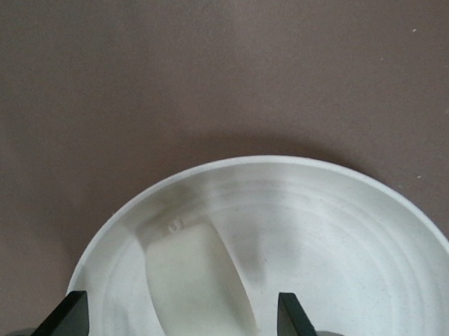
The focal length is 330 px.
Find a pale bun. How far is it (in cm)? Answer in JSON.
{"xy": [198, 291], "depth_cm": 15.0}
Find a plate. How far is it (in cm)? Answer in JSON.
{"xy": [346, 235], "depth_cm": 16.4}
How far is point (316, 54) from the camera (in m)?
0.152
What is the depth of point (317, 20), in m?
0.149
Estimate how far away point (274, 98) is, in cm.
15.7
